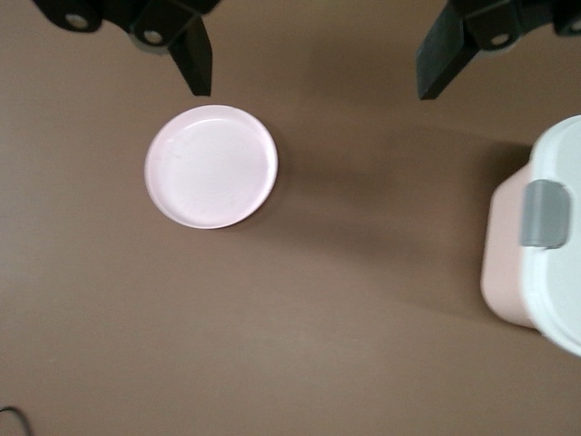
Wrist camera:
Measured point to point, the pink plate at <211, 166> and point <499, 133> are 17 inches apart.
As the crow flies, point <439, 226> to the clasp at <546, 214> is 6 inches.
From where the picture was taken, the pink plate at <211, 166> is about 20 inches away.
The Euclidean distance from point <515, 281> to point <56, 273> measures 22 inches.
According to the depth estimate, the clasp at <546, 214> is 13 inches from the camera.
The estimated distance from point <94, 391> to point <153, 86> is 17 inches.
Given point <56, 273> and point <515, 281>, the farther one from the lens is point <56, 273>.
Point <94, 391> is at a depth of 18 inches.
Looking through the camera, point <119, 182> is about 20 inches away.
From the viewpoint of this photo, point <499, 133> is 20 inches away.
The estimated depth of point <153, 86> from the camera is 21 inches.
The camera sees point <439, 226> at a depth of 19 inches.
